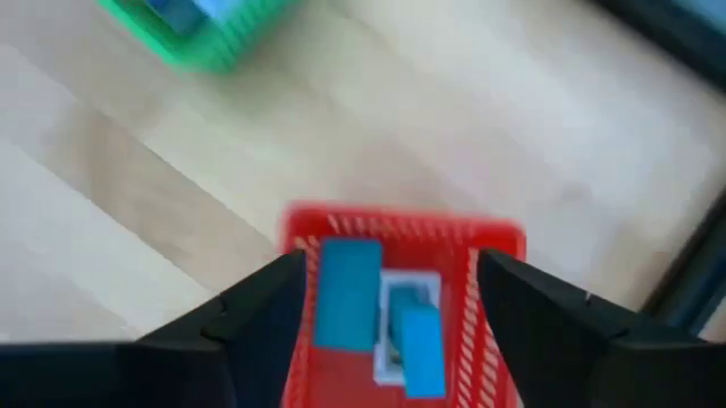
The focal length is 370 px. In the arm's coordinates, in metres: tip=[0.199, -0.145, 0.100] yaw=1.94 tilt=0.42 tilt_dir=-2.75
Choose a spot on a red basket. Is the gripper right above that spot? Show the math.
Red basket: at (429, 241)
Spot straight below the gripper: (382, 245)
Error right in the picture ≈ 0.029 m
Error up in the picture ≈ 0.001 m
Picture right, in the arm's axes = (cos(yaw), sin(yaw)) = (cos(1.94), sin(1.94)) = (-0.361, 0.933)
Picture up, in the arm's axes = (-sin(yaw), cos(yaw)) = (-0.933, -0.361)
Move = error right * picture right + error up * picture up = 0.029 * (-0.361, 0.933) + 0.001 * (-0.933, -0.361) = (-0.011, 0.027) m
Target = tip + move = (0.199, -0.145) + (-0.011, 0.027) = (0.188, -0.118) m
Distance to move = sqrt((-0.011)^2 + 0.027^2) = 0.029 m
Lined up (within 0.02 m)? 0.029 >= 0.02, so no
